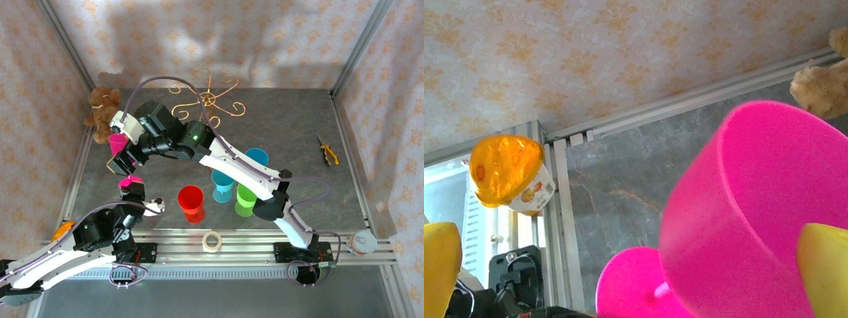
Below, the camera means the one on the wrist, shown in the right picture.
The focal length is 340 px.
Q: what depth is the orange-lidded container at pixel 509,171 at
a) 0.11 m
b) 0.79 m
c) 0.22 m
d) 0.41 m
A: d) 0.41 m
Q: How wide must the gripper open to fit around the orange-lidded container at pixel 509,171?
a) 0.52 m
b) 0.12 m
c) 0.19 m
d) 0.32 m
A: b) 0.12 m
